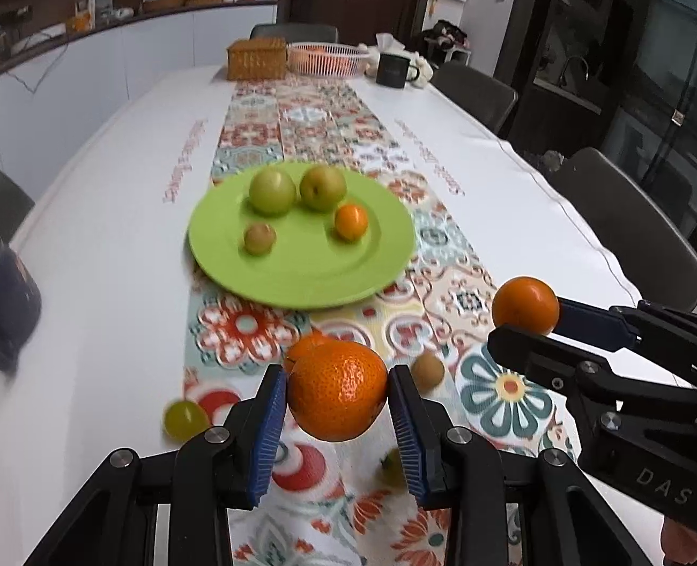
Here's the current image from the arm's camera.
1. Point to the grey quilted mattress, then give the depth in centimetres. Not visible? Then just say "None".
None
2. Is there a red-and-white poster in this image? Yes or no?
No.
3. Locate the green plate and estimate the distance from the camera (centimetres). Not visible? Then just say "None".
column 309, row 285, 26 centimeters
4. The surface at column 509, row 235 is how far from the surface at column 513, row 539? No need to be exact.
~34 centimeters.
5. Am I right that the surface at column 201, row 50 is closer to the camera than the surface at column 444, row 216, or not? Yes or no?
No.
